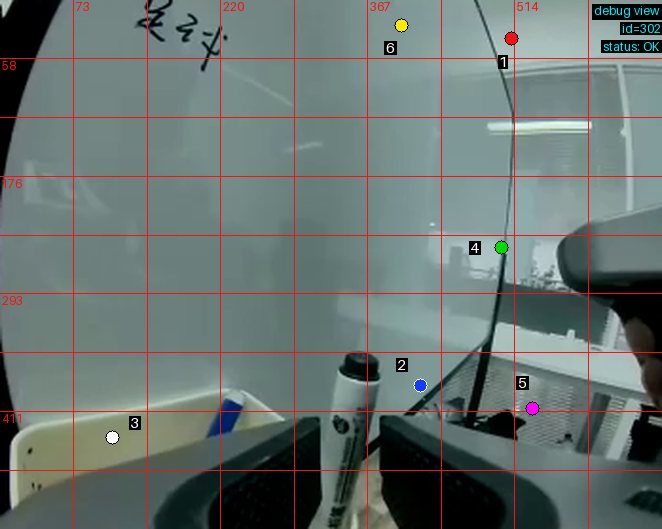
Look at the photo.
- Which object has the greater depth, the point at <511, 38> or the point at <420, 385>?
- I'd go with the point at <511, 38>.
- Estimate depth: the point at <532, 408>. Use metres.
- That's 1.164 m.
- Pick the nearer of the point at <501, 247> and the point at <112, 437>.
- That's the point at <112, 437>.
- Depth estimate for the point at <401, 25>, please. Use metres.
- About 0.263 m from the camera.
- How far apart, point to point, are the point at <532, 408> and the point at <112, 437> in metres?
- Around 1.686 m.
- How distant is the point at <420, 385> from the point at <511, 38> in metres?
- approx 2.325 m
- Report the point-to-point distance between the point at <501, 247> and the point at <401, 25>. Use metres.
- Roughly 0.880 m in a straight line.
